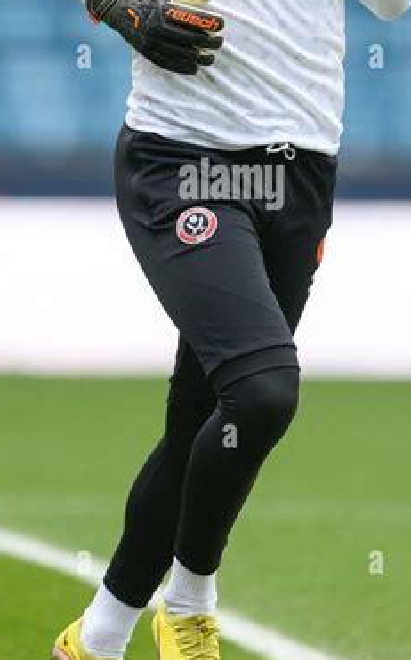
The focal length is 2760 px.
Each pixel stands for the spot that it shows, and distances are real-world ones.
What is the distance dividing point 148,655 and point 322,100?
7.53 feet

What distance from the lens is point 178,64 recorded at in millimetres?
6015

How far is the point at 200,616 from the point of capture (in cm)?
637

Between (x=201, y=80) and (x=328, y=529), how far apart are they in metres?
4.28

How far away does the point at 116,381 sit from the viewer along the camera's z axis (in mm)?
15002

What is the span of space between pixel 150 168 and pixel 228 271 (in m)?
0.36

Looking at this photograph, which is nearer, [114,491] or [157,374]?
[114,491]

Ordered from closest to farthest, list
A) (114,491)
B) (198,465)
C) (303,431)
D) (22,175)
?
(198,465) → (114,491) → (303,431) → (22,175)

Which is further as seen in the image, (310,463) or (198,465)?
(310,463)

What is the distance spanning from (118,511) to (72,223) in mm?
4981

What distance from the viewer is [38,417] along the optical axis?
13.4 meters

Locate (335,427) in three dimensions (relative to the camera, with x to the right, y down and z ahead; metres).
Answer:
(0.62, 0.47, 13.24)

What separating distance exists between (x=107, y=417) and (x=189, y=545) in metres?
7.07

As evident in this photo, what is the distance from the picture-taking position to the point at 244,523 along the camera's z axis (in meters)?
10.4

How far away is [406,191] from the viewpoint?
15402mm

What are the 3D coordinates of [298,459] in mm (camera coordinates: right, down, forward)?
(408, 573, 12182)

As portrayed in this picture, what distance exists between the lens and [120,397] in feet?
46.7

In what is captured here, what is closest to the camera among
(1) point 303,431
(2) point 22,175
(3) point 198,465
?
(3) point 198,465

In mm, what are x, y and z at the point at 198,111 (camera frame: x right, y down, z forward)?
(-16, -490, 6162)

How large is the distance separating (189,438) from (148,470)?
148mm

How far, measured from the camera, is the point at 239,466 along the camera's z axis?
603cm

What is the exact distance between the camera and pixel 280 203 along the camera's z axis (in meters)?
6.21

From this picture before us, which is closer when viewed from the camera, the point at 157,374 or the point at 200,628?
the point at 200,628
